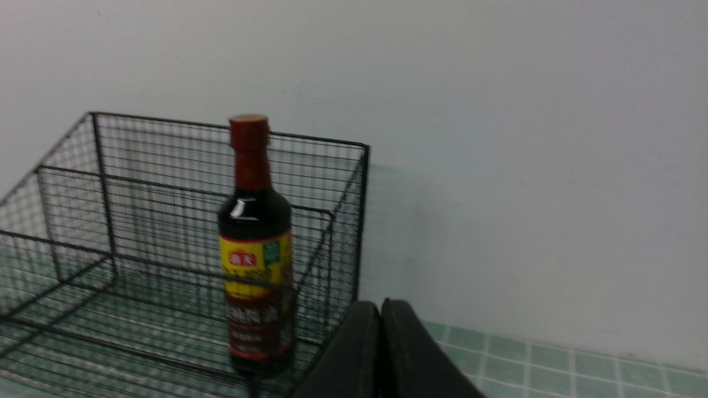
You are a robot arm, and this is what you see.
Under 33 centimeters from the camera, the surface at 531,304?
No.
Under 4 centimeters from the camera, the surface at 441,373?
No.
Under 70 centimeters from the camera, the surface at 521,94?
Yes.
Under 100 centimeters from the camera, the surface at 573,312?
Yes.
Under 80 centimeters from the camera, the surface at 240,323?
Yes.
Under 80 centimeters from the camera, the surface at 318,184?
Yes.
